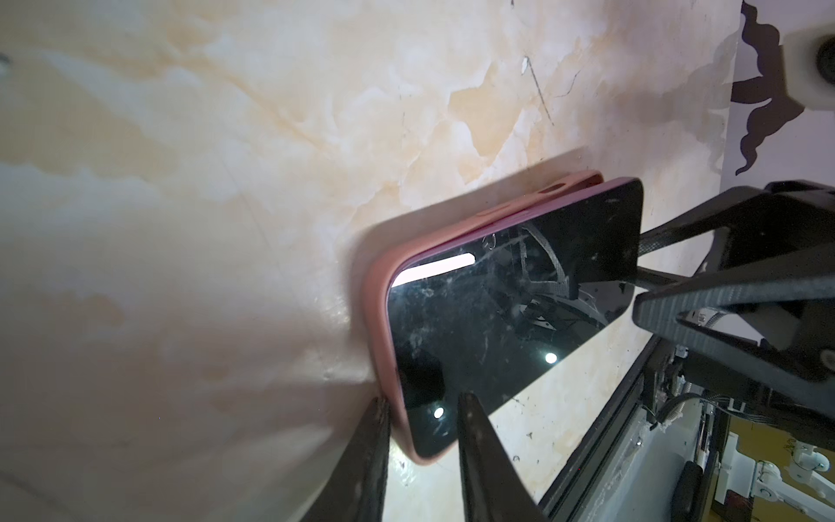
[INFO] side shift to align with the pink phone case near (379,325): Left: 0.011 m.
